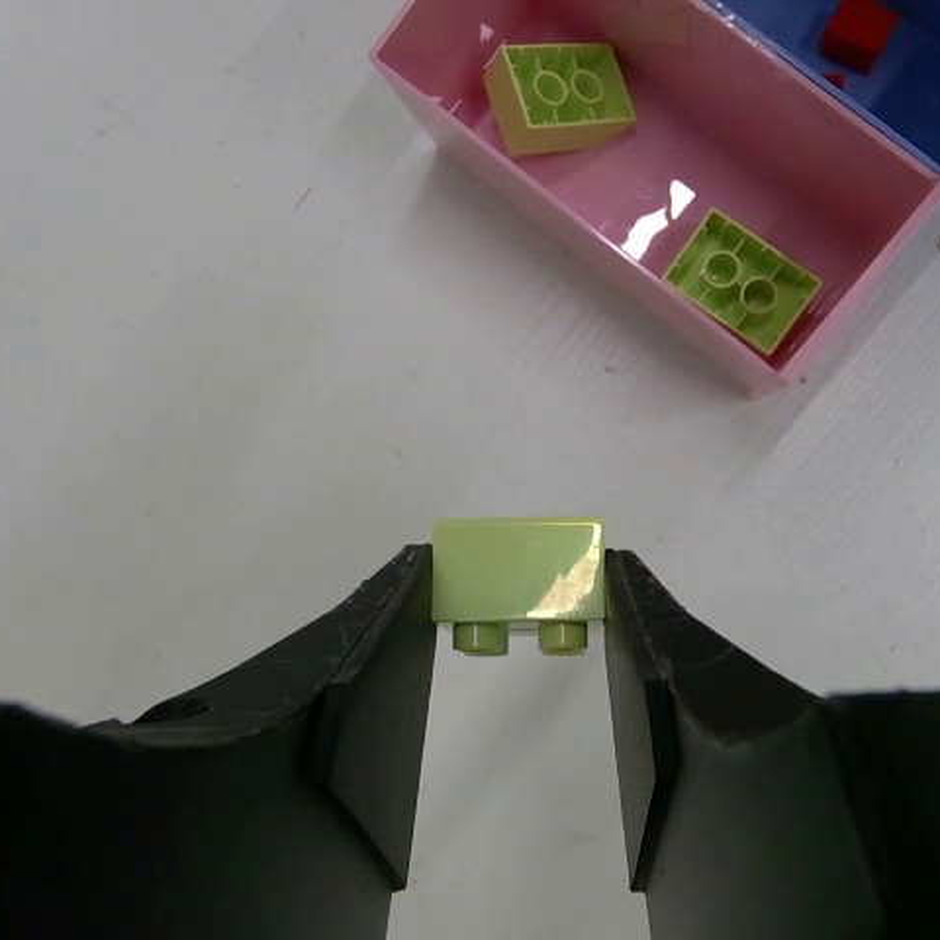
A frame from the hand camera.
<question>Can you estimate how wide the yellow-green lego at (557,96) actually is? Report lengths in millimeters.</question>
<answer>36 mm</answer>
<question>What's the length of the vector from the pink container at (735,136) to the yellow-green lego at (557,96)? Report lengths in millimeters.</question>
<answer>67 mm</answer>
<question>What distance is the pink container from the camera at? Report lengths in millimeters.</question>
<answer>280 mm</answer>
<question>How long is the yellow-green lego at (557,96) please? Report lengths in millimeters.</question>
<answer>52 mm</answer>
